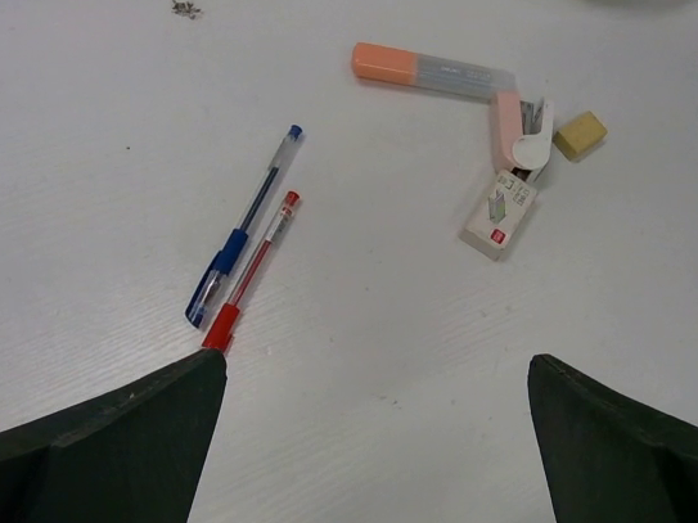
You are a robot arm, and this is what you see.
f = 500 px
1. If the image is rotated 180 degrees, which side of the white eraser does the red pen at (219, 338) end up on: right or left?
right
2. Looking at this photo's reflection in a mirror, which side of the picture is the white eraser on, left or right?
left
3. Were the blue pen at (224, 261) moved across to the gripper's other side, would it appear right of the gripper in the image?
yes
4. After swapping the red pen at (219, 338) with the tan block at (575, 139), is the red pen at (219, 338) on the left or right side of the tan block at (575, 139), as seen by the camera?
right
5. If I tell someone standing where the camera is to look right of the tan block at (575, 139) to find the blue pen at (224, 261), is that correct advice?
no
